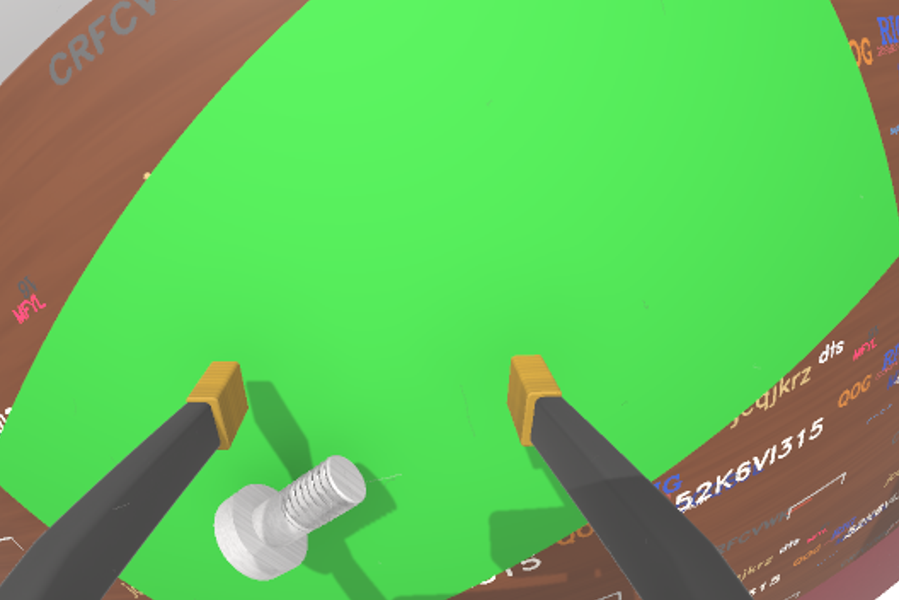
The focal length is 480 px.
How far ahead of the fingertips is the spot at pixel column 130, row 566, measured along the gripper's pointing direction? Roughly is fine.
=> 17 millimeters from the fingertips.
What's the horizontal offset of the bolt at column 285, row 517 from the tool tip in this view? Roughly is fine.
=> Should be 33 millimeters to the left.
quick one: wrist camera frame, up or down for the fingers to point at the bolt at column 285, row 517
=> It's down.
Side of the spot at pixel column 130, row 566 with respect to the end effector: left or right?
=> My answer: left.
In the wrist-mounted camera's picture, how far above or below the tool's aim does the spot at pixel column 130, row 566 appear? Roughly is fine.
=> Target offset 139 millimeters down.
